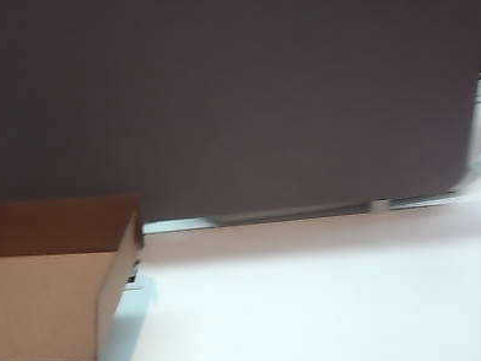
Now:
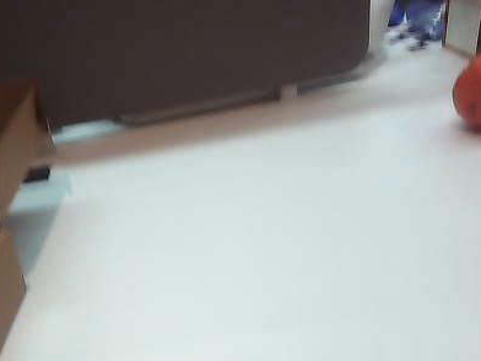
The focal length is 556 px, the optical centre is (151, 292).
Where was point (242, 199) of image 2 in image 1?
[330, 335]
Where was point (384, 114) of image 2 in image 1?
[480, 245]
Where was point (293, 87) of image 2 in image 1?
[384, 201]
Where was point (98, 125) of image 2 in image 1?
[186, 221]
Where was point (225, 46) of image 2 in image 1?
[318, 159]
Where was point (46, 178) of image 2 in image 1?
[132, 280]
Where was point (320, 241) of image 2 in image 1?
out of view
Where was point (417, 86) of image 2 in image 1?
out of view
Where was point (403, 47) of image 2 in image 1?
out of view
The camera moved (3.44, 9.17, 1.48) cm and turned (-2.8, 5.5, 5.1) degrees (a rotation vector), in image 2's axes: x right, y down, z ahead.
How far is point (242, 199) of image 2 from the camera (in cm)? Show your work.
Same point in image 1: (330, 335)
Lens distortion: small
Without the rotation = (330, 335) rotated by (2.8, -5.5, -5.1) degrees = (274, 294)
Parallax in y = 294 - 199 = 95 px
Pixels from centre = 294 - 292 = 2 px
Depth = (focal length * move down - pixels from centre * move ahead) / parallax = (556 * 9.17 - 2 * 1.48) / 95 = (5098.52 - 2.96) / 95 = 5095.56 / 95 = 53.6 cm
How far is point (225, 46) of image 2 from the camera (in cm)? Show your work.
Same point in image 1: (318, 159)
Lens distortion: small
Without the rotation = (318, 159) rotated by (2.8, -5.5, -5.1) degrees = (250, 121)
Parallax in y = 121 - 46 = 75 px
Pixels from centre = 121 - 292 = -171 px
Depth = (focal length * move down - pixels from centre * move ahead) / parallax = (556 * 9.17 - (-171) * 1.48) / 75 = (5098.52 - (-253.08)) / 75 = 5351.6 / 75 = 71.4 cm
